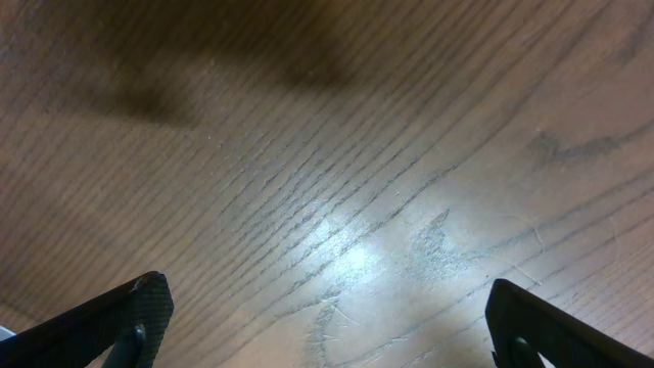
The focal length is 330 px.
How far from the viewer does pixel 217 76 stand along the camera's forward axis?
13.6 cm

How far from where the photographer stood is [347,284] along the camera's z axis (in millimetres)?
177

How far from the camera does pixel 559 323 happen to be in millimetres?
67

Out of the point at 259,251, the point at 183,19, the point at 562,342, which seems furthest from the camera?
the point at 259,251

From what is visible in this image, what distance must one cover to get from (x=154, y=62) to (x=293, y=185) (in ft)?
0.25

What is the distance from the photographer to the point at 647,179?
0.543 feet

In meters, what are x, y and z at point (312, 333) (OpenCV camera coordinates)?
(-0.007, 0.086, 0.187)

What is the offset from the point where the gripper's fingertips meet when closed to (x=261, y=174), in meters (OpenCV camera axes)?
(-0.029, -0.039, 0.057)

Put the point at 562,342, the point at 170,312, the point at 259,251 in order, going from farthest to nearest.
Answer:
the point at 259,251 > the point at 170,312 > the point at 562,342

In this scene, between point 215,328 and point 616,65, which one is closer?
point 616,65

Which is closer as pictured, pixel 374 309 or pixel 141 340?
pixel 141 340

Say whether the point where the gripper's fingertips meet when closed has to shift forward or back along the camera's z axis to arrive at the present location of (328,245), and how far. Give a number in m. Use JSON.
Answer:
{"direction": "forward", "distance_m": 0.073}

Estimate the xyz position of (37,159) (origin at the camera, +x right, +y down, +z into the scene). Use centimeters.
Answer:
(-12.5, -1.0, 14.3)

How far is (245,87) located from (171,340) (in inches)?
5.73

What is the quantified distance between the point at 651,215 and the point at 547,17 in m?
0.12

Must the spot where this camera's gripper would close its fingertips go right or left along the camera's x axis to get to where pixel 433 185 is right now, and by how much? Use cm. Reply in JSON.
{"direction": "right", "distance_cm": 5.3}

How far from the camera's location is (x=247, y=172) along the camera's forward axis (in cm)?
15.1

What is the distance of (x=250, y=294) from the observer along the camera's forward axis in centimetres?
17.5

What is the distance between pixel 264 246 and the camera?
16.6 centimetres

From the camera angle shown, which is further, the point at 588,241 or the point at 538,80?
the point at 588,241

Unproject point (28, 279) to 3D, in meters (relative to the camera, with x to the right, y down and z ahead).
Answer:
(-0.148, 0.049, 0.164)

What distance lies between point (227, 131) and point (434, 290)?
0.14 metres

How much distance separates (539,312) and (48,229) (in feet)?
0.65

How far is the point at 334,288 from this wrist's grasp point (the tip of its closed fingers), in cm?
8.6

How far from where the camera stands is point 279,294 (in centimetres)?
17.7

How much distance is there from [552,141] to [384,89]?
85mm

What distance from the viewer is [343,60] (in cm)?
13.7
